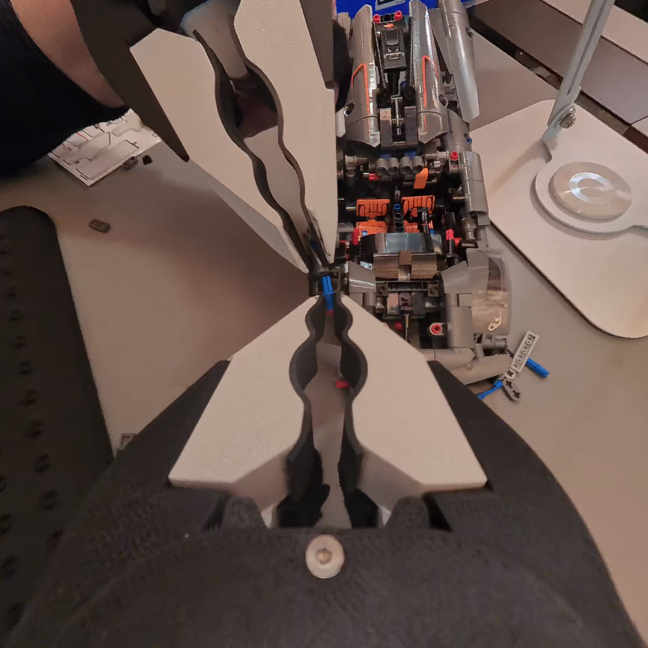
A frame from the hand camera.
1. Give the depth of pixel (288, 134) relative to the camera. (Unit: cm) Leave out the unit.
12.8
2. Is pixel (297, 372) further back in the scene than pixel (641, 1)?
No
3. Is pixel (328, 86) more than 8.7 cm from where the picture was taken?
Yes
